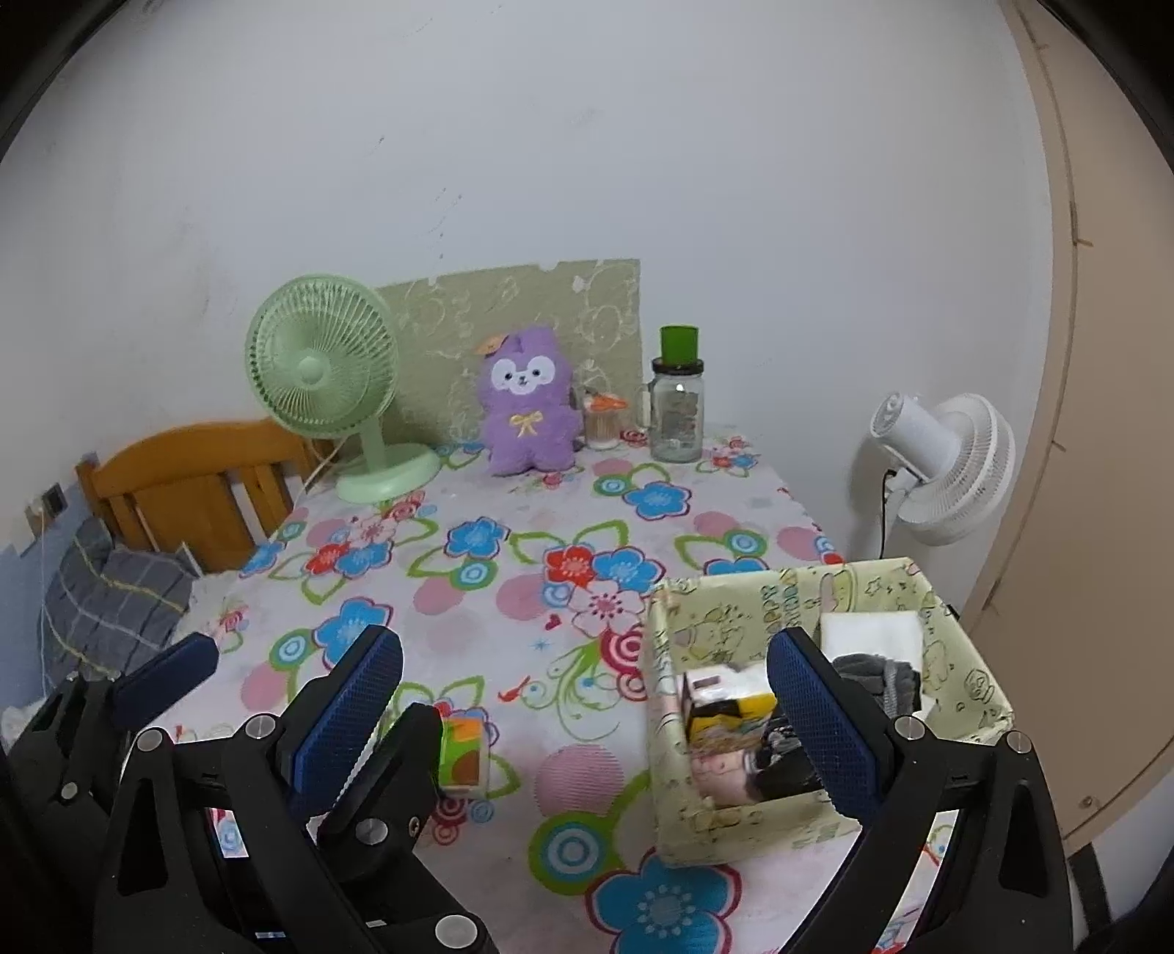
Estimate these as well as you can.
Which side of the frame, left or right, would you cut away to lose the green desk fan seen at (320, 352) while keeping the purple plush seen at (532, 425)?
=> left
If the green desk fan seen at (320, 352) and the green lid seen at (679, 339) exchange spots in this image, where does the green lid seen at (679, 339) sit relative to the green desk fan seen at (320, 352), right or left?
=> left
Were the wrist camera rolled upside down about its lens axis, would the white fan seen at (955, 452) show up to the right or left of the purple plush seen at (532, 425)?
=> left
